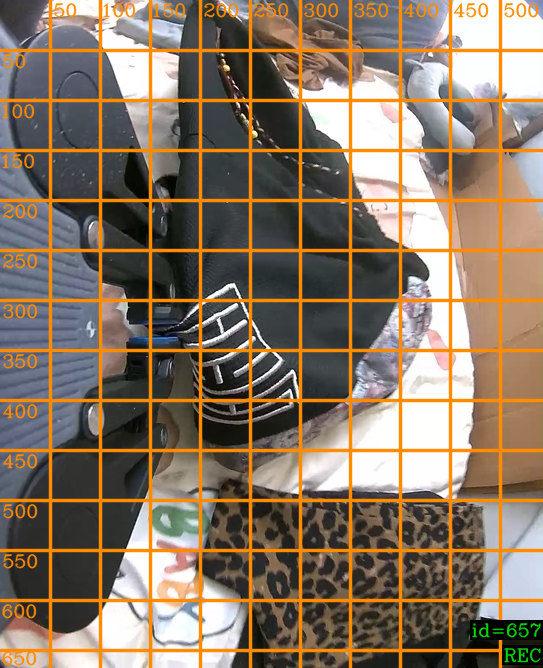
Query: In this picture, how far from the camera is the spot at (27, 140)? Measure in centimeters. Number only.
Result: 3.2
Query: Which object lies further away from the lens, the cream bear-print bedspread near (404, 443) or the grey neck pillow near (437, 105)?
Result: grey neck pillow
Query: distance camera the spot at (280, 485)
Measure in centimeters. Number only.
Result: 25.4
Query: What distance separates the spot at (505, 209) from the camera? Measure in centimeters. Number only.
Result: 47.6
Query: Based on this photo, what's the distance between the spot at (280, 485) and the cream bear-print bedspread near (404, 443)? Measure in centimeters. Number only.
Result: 16.8
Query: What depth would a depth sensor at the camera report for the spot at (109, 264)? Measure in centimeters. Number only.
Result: 6.1
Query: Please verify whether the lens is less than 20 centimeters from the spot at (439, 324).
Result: no
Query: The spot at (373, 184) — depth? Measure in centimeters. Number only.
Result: 45.8
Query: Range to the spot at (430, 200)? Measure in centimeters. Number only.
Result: 52.7
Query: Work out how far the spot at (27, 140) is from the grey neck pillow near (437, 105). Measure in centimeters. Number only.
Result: 87.1
